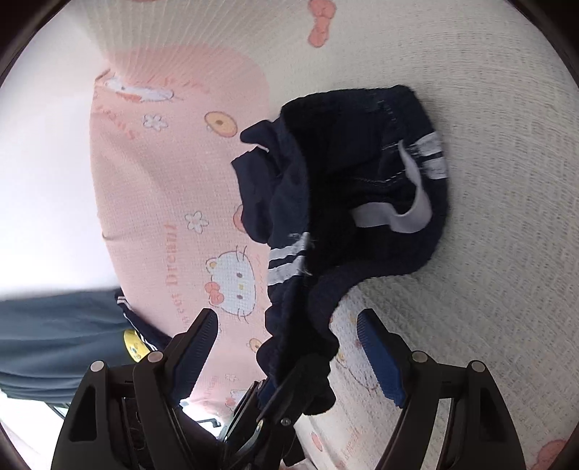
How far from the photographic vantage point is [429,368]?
60 millimetres

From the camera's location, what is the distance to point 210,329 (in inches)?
3.75

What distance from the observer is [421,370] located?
0.059 m

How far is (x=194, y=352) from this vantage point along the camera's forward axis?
7.8 cm

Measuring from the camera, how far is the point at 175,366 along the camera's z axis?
0.064 m

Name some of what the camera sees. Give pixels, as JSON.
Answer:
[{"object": "white waistband label", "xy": [398, 217]}]

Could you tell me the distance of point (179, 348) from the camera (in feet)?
0.239
